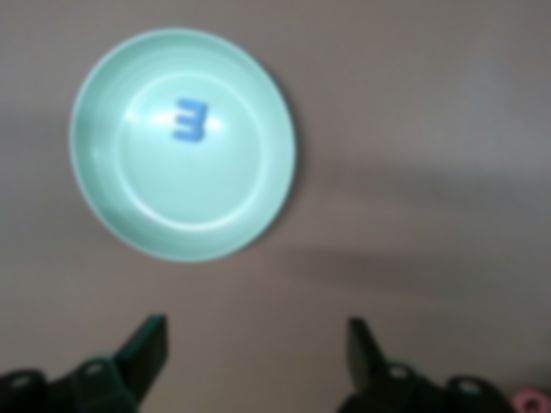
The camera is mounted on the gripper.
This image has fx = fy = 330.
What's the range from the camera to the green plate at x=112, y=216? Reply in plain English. I'd say 31.2 cm.
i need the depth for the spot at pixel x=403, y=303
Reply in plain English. 33.9 cm from the camera.
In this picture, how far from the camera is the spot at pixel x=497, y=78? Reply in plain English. 29.0 cm or so.
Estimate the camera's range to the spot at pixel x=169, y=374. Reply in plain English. About 37.0 cm.
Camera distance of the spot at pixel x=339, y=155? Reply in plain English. Somewhere near 31.1 cm.
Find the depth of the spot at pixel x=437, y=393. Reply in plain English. Depth: 10.4 cm.
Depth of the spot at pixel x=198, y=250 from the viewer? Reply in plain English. It's about 31.4 cm away.
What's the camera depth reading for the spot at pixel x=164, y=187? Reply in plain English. 31.9 cm or so.
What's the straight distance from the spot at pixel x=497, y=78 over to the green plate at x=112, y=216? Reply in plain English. Roughly 36.9 cm.
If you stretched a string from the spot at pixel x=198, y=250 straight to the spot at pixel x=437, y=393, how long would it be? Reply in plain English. Looks like 24.5 cm.
